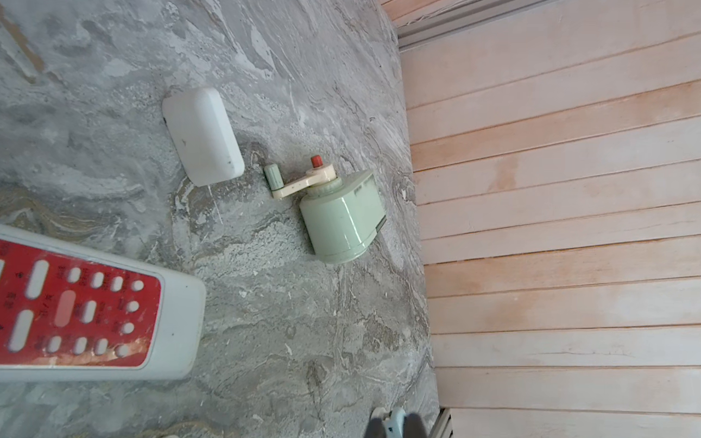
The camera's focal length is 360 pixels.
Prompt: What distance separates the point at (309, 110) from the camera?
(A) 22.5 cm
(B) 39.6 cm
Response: B

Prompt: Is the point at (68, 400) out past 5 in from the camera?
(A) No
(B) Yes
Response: B

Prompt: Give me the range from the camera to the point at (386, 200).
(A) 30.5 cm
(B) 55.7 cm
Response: B

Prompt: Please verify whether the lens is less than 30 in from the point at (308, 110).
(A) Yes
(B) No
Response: A

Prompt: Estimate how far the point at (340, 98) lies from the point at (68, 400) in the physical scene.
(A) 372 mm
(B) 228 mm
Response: A

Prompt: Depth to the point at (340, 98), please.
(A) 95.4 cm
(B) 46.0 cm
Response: B

